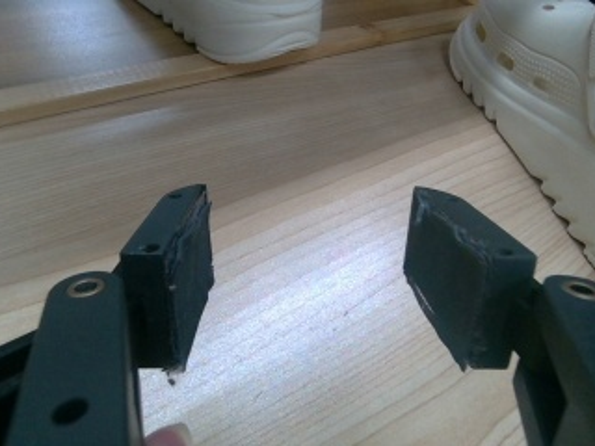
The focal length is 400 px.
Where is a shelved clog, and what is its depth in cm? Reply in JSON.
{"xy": [244, 23], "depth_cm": 23.1}
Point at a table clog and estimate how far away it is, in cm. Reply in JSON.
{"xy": [577, 119], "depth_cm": 21.7}
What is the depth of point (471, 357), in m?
0.085
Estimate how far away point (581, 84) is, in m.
0.215
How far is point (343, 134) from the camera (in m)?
0.246
